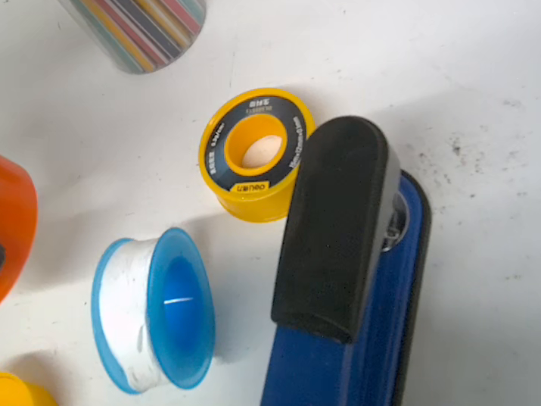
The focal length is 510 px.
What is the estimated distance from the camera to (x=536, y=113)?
208 millimetres

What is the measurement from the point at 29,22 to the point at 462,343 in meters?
0.34

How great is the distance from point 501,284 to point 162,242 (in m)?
0.12

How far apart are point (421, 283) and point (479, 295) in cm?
1.9

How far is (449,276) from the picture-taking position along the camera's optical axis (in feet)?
0.64

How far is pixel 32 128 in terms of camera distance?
0.994 feet

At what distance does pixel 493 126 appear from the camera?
0.692 ft

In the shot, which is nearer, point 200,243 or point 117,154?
point 200,243

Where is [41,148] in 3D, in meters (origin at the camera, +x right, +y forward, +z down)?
(-0.138, 0.293, -0.031)

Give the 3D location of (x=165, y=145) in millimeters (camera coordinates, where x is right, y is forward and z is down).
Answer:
(-56, 263, -29)

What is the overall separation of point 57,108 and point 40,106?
16 millimetres

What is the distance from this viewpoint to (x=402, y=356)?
0.18m

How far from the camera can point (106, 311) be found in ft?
0.57

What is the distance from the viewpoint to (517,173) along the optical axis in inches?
7.91

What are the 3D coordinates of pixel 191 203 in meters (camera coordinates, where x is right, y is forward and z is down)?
(-0.039, 0.243, -0.001)

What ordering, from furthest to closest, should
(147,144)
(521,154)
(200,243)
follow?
(147,144), (200,243), (521,154)

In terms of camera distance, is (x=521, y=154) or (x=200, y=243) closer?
(x=521, y=154)

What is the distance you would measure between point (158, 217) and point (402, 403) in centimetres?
12.9

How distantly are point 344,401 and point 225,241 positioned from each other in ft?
0.32

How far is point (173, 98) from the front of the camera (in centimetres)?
27.4

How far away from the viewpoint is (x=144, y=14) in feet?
0.84

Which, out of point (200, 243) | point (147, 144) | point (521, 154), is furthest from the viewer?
point (147, 144)
